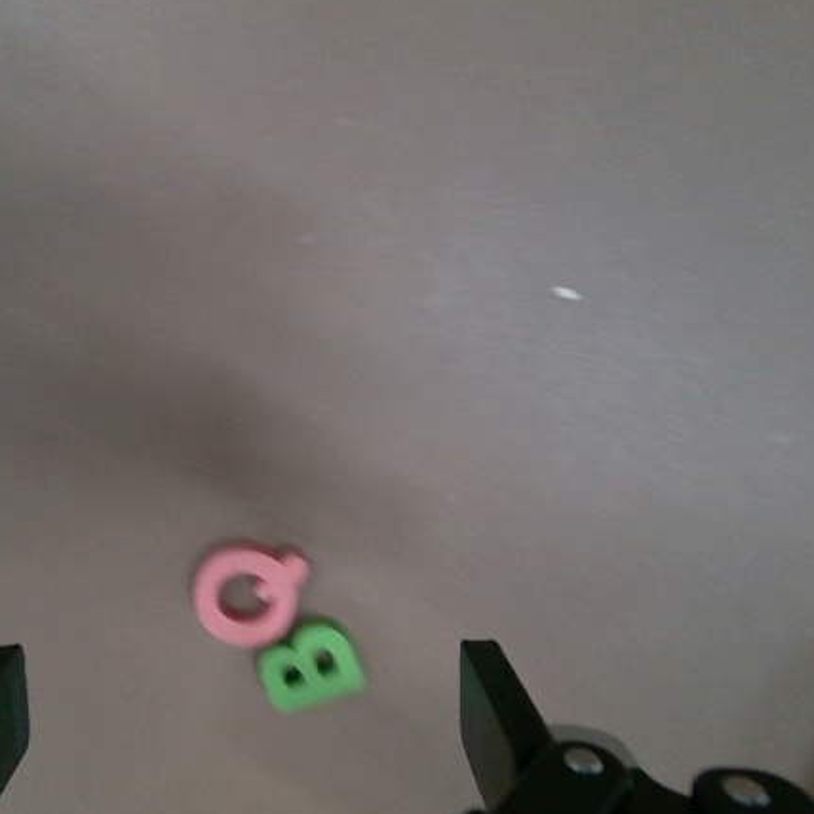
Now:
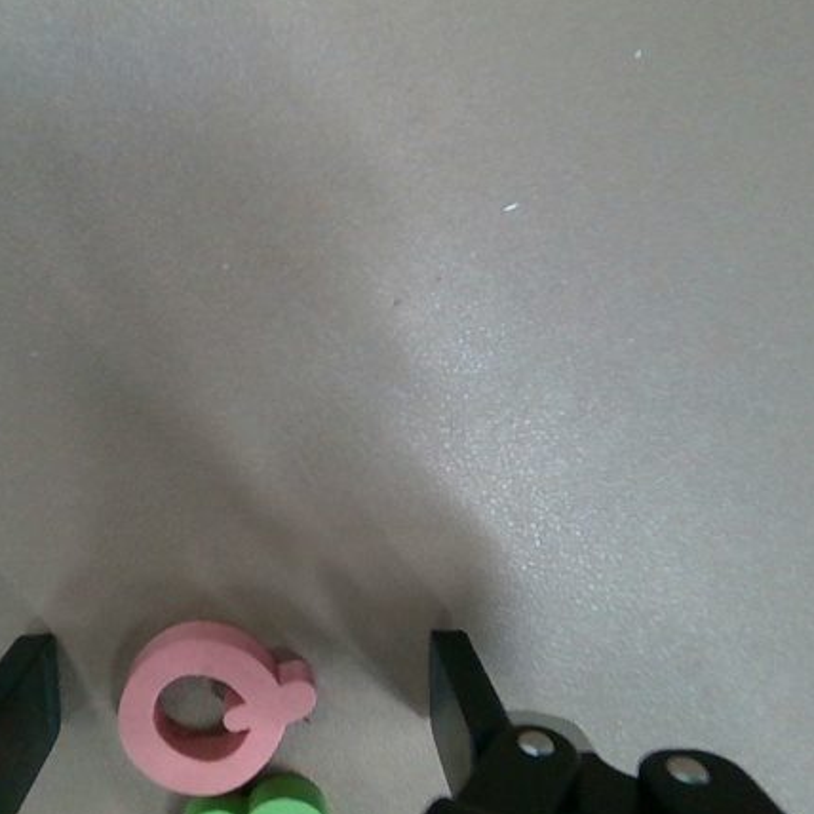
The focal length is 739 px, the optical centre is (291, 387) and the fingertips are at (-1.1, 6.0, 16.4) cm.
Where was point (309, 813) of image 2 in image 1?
[331, 632]
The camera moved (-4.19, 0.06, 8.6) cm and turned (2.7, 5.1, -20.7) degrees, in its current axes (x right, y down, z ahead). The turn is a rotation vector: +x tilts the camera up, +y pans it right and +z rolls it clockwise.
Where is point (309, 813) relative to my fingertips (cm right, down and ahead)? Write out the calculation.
Same point in image 1: (331, 632)
Lens distortion: small
Corrected for the turn = (331, 632) rotated by (-2.7, -5.1, 20.7) degrees = (169, 658)
Parallax in y = 658 - 813 = -155 px
Pixels from centre = 658 - 387 = 271 px
Depth = (focal length * move down - pixels from centre * move ahead) / parallax = (739 * 0.06 - 271 * 8.6) / (-155) = (44.34 - 2330.6) / (-155) = -2286.26 / (-155) = 14.8 cm
Right of the camera = (x - centre x) * depth / focal length = (309 - 291) * 14.8 / 739 = 0.4 cm
Down from the camera = (y - centre y) * depth / focal length = (813 - 387) * 14.8 / 739 = 8.5 cm
Offset = (right, down, depth) - fingertips = (0.4, 8.5, 14.8) - (-1.1, 6.0, 16.4) = (1.5, 2.5, -1.6) cm
Between the fingers? no
